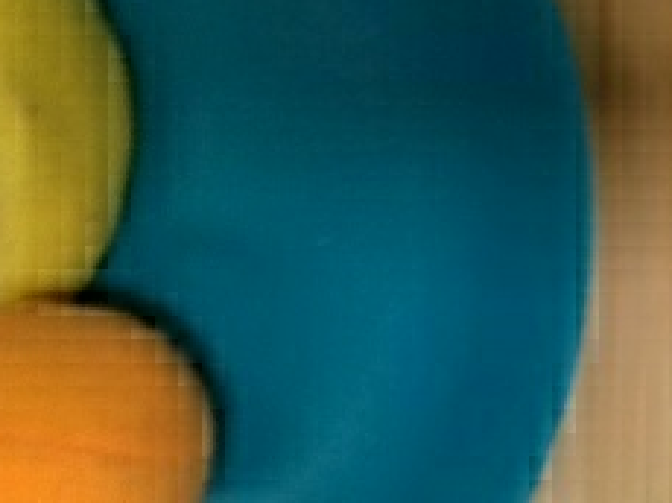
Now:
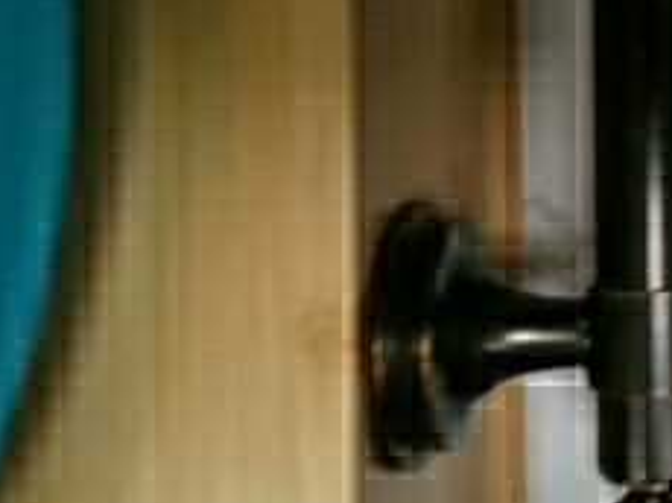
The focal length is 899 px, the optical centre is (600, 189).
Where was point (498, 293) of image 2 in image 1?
out of view
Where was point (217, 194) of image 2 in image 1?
[634, 333]
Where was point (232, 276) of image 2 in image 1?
[642, 388]
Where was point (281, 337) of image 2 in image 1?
out of view
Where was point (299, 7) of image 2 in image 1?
out of view
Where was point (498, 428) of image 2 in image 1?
out of view
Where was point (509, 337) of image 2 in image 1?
out of view
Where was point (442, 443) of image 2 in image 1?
out of view
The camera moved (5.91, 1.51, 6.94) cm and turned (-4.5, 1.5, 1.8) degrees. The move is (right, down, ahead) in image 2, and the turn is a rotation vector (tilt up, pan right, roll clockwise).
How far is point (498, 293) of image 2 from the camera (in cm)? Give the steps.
In image 1: out of view, so can't triangulate
Estimated depth ≈ 17.0 cm
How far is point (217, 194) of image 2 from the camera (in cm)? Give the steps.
In image 1: (634, 333)
Lens distortion: small
Without the rotation = (634, 333) rotated by (4.5, -1.5, -1.8) degrees = (614, 261)
Parallax in x = 614 − 217 = 397 px
Pixels from centre = 614 − 600 = 14 px
Depth = (focal length × move right − pixels from centre × move ahead) / parallax = (899 × 5.91 − 14 × 6.94) / 397 = (5313.09 − 97.16) / 397 = 5215.93 / 397 = 13.1 cm
